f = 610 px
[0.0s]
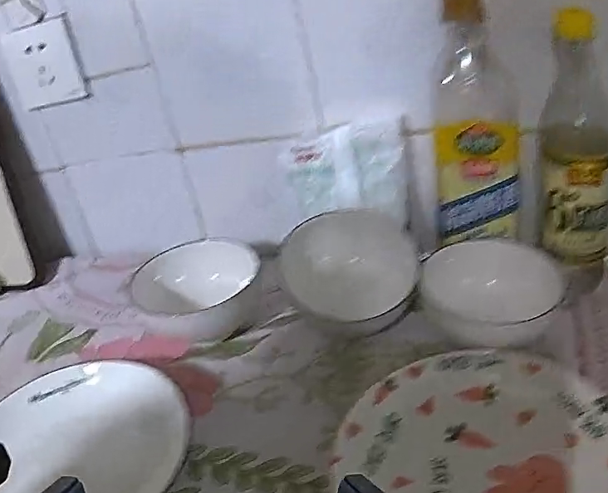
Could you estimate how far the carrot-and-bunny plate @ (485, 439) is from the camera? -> Roughly 16.0 inches.
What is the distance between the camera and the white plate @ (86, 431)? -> Roughly 17.8 inches.
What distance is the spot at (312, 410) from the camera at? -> Roughly 18.1 inches.
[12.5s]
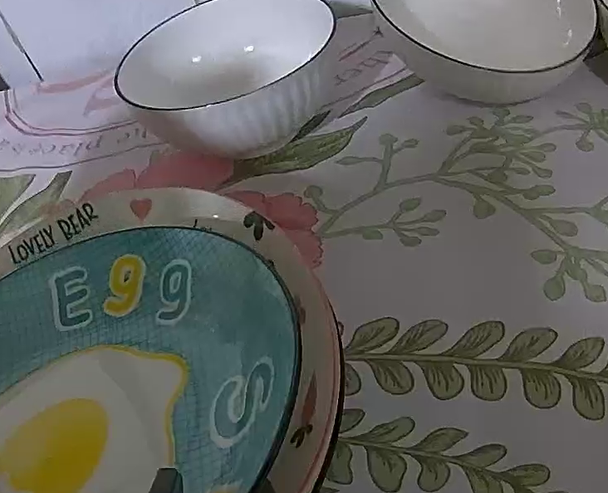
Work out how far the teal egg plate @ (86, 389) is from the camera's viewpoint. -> Roughly 8.0 inches.
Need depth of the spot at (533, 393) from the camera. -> Roughly 8.4 inches.
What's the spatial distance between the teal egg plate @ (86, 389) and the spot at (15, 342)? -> Roughly 1.8 inches.
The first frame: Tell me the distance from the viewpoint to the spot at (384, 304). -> Roughly 20.0 inches.
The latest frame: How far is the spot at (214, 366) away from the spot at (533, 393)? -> Roughly 4.6 inches.
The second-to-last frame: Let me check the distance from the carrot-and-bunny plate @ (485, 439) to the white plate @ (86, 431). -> Roughly 12.0 inches.
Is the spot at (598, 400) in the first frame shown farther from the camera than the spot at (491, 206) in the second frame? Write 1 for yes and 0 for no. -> 1
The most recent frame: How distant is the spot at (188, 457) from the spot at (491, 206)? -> Roughly 7.1 inches.
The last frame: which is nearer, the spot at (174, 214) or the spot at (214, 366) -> The spot at (214, 366).
